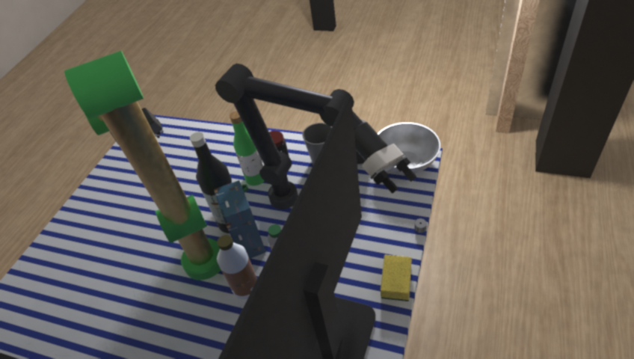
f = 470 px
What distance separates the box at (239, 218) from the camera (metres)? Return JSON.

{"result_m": 1.04}

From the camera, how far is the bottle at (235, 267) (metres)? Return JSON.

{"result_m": 0.98}

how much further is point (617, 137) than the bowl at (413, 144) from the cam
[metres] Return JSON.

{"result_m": 0.91}

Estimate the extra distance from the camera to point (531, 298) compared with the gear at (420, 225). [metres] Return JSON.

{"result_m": 0.63}

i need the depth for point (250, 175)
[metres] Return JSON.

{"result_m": 1.28}

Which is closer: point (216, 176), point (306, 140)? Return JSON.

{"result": "point (216, 176)"}

